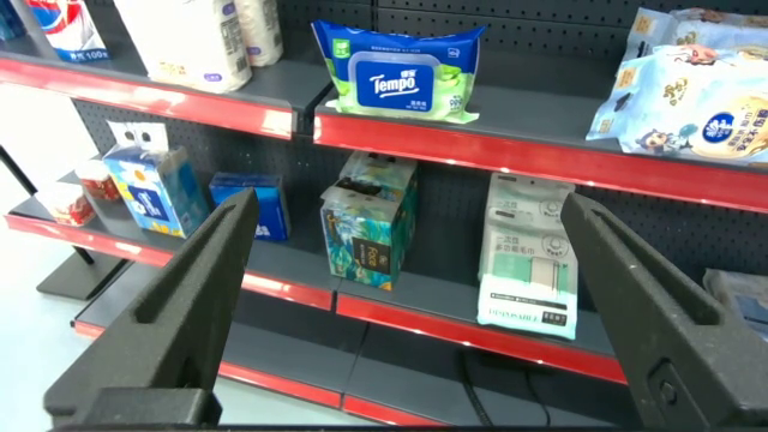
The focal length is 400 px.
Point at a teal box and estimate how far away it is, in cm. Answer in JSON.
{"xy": [153, 174], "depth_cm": 75.4}
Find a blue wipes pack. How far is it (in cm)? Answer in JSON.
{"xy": [401, 76], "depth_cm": 47.1}
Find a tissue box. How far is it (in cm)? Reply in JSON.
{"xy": [228, 184], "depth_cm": 77.0}
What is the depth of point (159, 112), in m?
0.577
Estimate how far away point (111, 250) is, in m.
0.857
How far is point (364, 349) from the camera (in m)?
1.055
